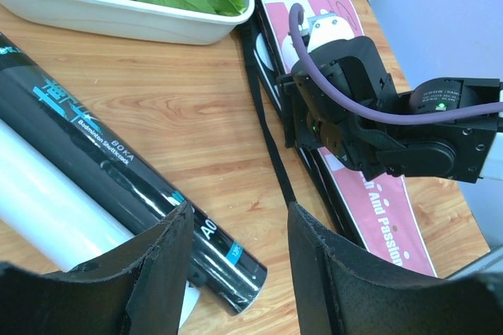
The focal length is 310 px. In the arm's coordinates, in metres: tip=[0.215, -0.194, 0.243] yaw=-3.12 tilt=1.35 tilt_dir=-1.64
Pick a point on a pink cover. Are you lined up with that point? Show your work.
Pink cover: pixel (378, 203)
Where the gripper would land if it went straight down: (155, 268)
Offset right in the image ≈ 0.292 m
Offset up in the image ≈ 0.104 m
Image right, in the arm's axes = (cos(yaw), sin(yaw)) = (cos(-3.12), sin(-3.12)) = (-1.000, -0.022)
Image up, in the arm's axes = (-sin(yaw), cos(yaw)) = (0.022, -1.000)
Move = offset right × image right + offset up × image up = 0.292 × (-1.000, -0.022) + 0.104 × (0.022, -1.000) = (-0.290, -0.110) m
Goal = tip + move = (0.215, -0.194) + (-0.290, -0.110) = (-0.075, -0.304) m
Length of the move = √((-0.290)² + (-0.110)²) = 0.310 m
Lined up (within 0.02 m)? 0.310 ≥ 0.02, so no
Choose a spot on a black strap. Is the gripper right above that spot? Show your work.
Black strap: pixel (257, 98)
Where the gripper would land if it went straight down: (155, 268)
Offset right in the image ≈ 0.123 m
Offset up in the image ≈ 0.272 m
Image right, in the arm's axes = (cos(yaw), sin(yaw)) = (cos(-3.12), sin(-3.12)) = (-1.000, -0.022)
Image up, in the arm's axes = (-sin(yaw), cos(yaw)) = (0.022, -1.000)
Move = offset right × image right + offset up × image up = 0.123 × (-1.000, -0.022) + 0.272 × (0.022, -1.000) = (-0.117, -0.275) m
Goal = tip + move = (0.215, -0.194) + (-0.117, -0.275) = (0.098, -0.469) m
Length of the move = √((-0.117)² + (-0.275)²) = 0.299 m
Lined up (within 0.02 m)? 0.299 ≥ 0.02, so no
